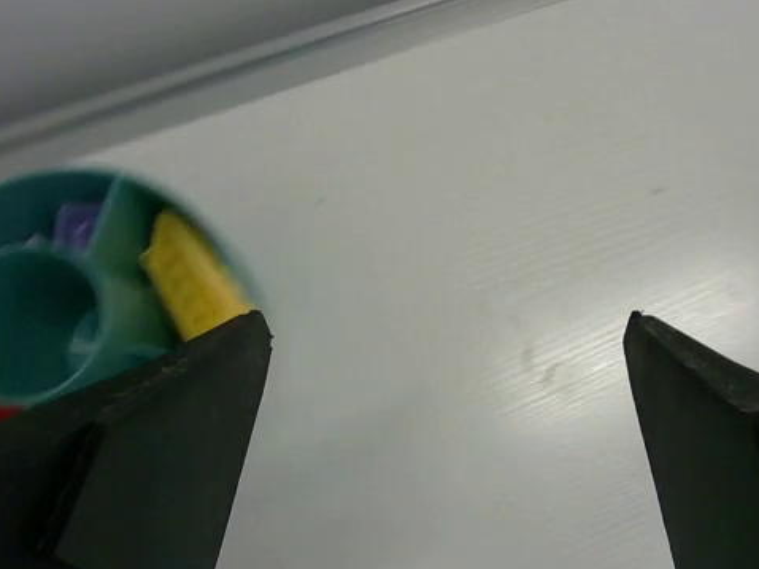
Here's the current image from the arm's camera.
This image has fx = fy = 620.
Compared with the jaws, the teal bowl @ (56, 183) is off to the left.
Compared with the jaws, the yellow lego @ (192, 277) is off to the left.
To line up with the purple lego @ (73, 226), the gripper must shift left.
